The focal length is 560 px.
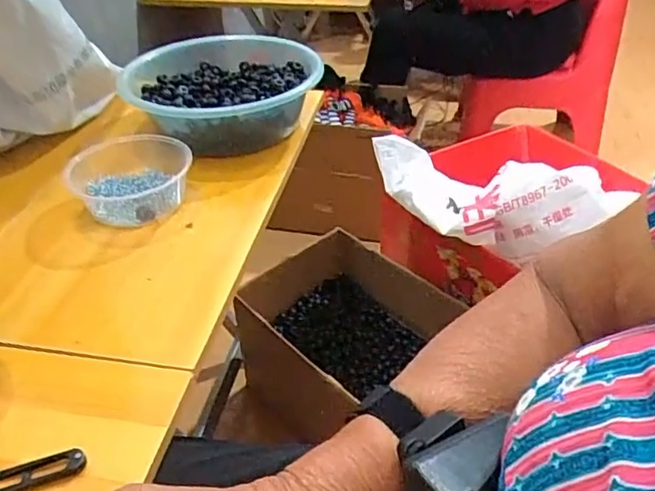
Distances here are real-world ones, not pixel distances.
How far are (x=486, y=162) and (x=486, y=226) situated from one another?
44.9 cm

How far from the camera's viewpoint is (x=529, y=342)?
0.30 metres

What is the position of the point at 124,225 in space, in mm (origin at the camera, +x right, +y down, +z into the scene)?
(-232, -23, 638)

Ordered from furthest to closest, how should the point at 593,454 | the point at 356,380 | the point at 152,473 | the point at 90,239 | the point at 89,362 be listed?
the point at 356,380, the point at 90,239, the point at 89,362, the point at 152,473, the point at 593,454

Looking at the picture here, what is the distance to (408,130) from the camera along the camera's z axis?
1.33 meters

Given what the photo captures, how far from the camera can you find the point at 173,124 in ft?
2.33

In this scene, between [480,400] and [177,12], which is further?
[177,12]

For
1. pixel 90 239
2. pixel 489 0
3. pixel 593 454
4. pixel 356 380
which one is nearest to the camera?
pixel 593 454

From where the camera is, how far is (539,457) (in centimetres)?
20.7

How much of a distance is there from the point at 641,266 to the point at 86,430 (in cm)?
39.7

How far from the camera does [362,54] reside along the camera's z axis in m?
2.40

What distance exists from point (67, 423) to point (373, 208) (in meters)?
0.99

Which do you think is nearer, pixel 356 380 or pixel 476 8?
pixel 356 380

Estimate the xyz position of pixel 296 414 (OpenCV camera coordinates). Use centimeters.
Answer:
(-5.1, 27.9, 92.4)

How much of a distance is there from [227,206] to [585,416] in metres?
0.56

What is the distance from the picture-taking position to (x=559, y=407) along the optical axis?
0.700 feet

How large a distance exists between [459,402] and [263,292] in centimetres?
76.6

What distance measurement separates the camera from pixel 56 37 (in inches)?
27.62

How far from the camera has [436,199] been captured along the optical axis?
82.6 cm

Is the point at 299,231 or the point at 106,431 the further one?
the point at 299,231

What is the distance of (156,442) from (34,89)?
51.2 cm

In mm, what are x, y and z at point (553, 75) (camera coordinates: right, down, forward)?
(612, -459, 1512)

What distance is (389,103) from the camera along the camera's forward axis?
4.793 feet
